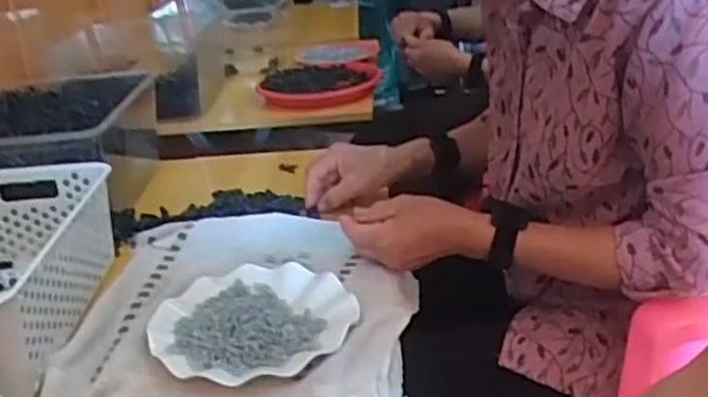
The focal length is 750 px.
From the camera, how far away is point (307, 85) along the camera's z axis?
1.370 meters

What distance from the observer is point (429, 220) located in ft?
2.437

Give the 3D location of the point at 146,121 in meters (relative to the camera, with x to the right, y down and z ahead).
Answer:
(-0.356, -0.131, 1.287)

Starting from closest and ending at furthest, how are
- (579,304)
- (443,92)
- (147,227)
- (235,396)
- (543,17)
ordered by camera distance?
(235,396)
(543,17)
(579,304)
(147,227)
(443,92)

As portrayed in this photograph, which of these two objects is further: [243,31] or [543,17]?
[243,31]

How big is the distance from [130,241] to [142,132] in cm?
47.1

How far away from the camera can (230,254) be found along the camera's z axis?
0.842 meters

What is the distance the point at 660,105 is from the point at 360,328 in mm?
317

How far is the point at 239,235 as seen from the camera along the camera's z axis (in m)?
0.870

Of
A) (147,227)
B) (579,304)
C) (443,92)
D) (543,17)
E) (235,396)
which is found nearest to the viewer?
(235,396)

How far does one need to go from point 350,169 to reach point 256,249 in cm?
15.6

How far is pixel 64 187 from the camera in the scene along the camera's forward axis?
33.45 inches

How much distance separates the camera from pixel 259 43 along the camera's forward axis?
194.2 centimetres

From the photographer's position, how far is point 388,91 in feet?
8.407

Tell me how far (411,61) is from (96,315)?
0.933 metres

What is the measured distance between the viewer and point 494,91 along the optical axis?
882mm

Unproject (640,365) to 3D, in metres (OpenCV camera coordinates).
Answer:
(0.268, 0.157, 0.702)

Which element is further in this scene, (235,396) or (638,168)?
(638,168)

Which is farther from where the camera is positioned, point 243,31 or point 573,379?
point 243,31

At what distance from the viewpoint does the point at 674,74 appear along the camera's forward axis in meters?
0.604

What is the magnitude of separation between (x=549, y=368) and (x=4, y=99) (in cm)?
79.9

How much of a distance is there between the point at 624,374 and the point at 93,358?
497 millimetres

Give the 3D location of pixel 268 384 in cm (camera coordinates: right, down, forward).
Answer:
(-6.9, 15.1, 60.8)
